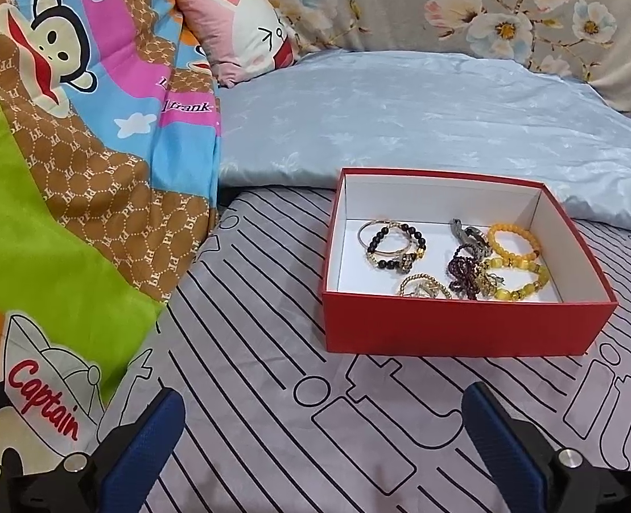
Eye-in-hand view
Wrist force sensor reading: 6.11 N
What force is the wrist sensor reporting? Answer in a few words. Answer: 6.11 N
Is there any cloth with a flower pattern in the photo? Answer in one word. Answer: Yes
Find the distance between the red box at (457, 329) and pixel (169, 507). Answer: Looks like 22.9 centimetres.
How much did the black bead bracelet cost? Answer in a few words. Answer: Can't tell from the photo
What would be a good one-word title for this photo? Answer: Bracelets
